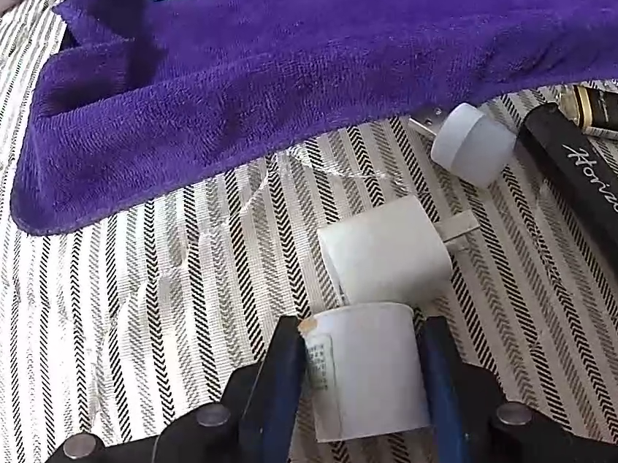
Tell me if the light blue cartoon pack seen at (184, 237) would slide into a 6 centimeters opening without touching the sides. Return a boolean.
This photo doesn't show any light blue cartoon pack.
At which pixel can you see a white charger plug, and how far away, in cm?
(391, 250), 11 centimeters
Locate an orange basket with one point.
No orange basket in view, so I can't say.
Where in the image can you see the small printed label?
(321, 367)
